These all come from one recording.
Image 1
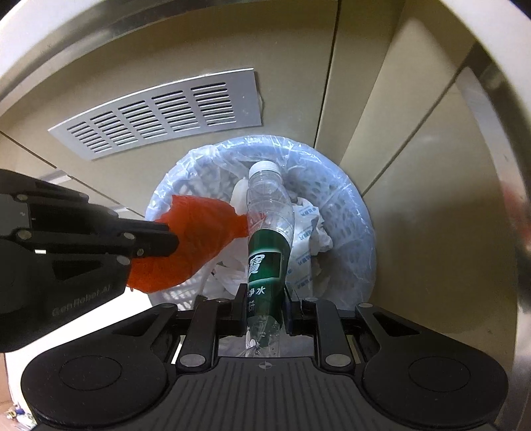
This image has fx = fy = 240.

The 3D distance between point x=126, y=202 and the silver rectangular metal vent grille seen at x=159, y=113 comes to 256 millimetres.
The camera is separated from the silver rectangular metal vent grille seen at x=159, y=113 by 201 millimetres.
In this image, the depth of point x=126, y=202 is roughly 401 millimetres.
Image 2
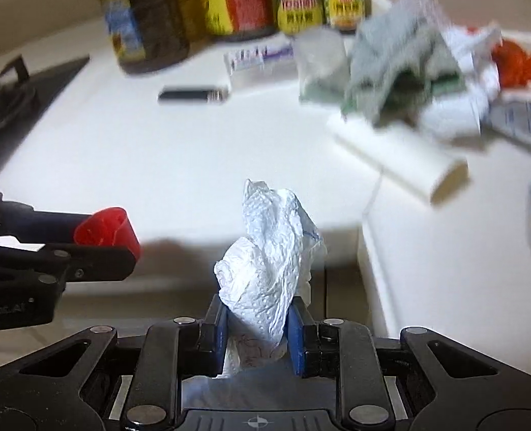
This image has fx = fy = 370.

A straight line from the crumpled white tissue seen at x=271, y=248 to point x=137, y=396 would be 84 millimetres long.
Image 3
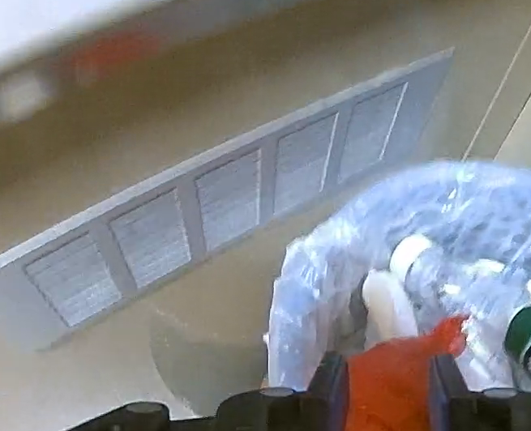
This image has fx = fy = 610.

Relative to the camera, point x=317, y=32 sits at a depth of 202 millimetres.
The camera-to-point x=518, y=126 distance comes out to 378 millimetres.
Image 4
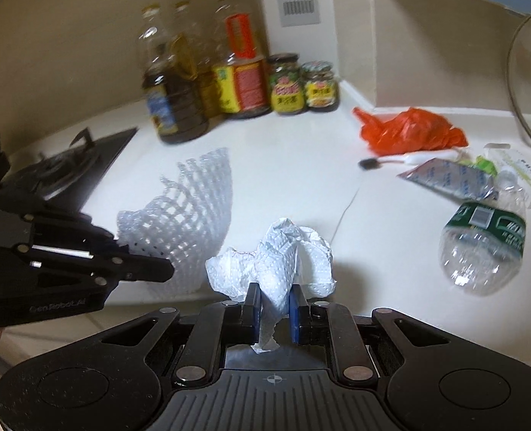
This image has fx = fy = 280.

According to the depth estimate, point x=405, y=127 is 351 millimetres from the camera.
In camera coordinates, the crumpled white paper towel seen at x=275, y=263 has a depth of 137 millimetres.
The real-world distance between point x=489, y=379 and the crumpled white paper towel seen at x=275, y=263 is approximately 106 millimetres.
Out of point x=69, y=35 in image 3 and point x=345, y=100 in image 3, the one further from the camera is point x=345, y=100 in image 3.
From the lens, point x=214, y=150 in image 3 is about 227 millimetres away.
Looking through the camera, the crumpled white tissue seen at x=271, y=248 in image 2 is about 138 millimetres away.
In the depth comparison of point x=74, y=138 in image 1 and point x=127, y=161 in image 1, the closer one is point x=74, y=138 in image 1.
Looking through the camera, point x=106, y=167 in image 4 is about 527 millimetres away.
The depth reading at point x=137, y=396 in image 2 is 60 millimetres.
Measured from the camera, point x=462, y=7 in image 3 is 231 millimetres away.
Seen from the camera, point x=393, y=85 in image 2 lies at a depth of 256 millimetres.
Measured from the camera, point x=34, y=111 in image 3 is 161 millimetres away.
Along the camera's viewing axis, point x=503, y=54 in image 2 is 302 millimetres out.
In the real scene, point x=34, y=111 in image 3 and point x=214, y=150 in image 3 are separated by 81 millimetres, point to point.
